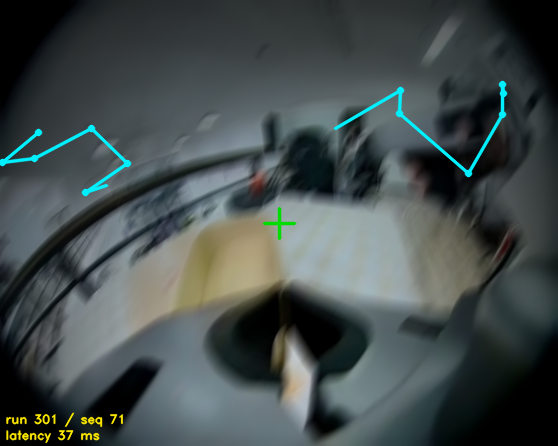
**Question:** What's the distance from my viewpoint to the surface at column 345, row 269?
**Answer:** Approx. 28 centimetres

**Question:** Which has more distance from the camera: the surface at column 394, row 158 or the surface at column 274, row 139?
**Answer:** The surface at column 274, row 139

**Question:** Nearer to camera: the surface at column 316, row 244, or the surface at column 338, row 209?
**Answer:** The surface at column 316, row 244

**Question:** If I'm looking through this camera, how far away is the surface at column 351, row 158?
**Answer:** Approx. 260 centimetres

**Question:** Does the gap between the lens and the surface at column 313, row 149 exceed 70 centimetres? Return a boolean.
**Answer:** True

